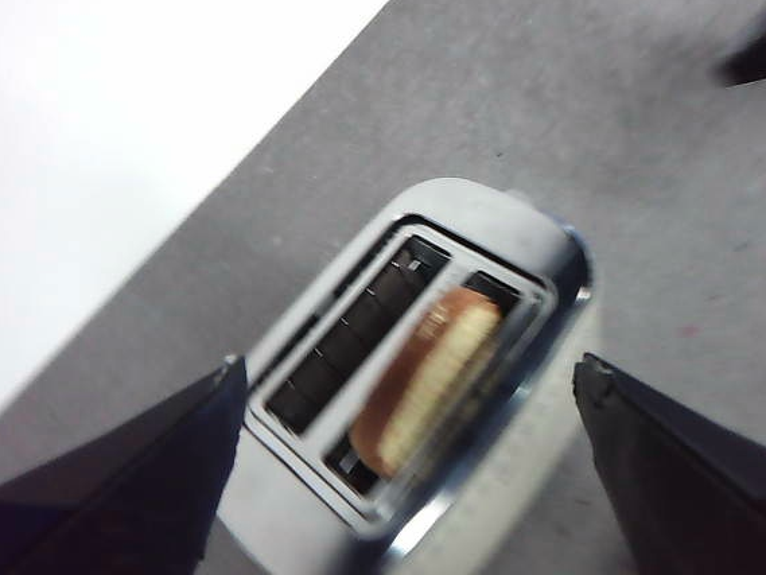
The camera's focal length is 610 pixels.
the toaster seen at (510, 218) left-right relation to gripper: right
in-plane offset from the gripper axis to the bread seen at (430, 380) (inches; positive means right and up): 0.4, -3.9
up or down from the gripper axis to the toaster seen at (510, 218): down
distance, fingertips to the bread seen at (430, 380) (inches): 7.2
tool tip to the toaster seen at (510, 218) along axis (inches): 9.7
